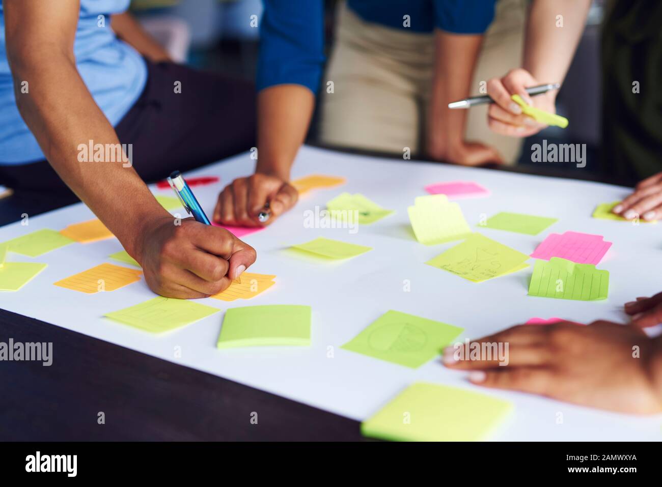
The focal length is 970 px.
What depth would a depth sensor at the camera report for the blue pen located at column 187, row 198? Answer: 94.1 centimeters
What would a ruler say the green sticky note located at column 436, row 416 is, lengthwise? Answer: 11.1 centimeters
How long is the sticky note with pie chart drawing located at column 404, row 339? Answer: 10.0 centimeters
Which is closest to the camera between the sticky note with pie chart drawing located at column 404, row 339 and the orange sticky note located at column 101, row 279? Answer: the sticky note with pie chart drawing
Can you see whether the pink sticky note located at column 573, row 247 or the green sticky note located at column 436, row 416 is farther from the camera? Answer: the pink sticky note
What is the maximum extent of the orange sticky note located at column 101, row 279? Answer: 8.5 centimeters
